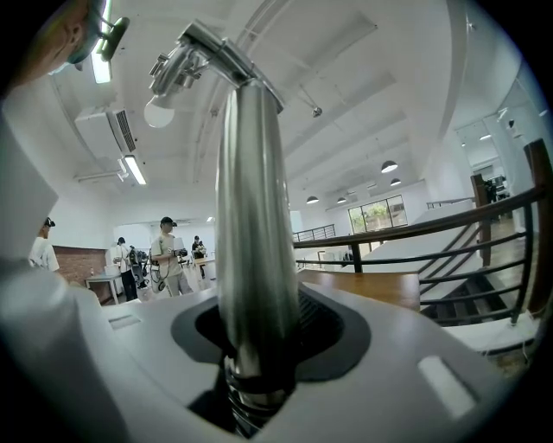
Is the spot at pixel (286, 142) further away from the camera than the spot at pixel (289, 106)?
a) Yes
b) No
a)
is the spot at pixel (349, 136) closer than 2 m to the camera
a) Yes
b) No
b)
Estimate the camera's range to the spot at pixel (329, 161).
a) 19.8 m
b) 4.5 m
c) 12.0 m
d) 7.3 m
b)
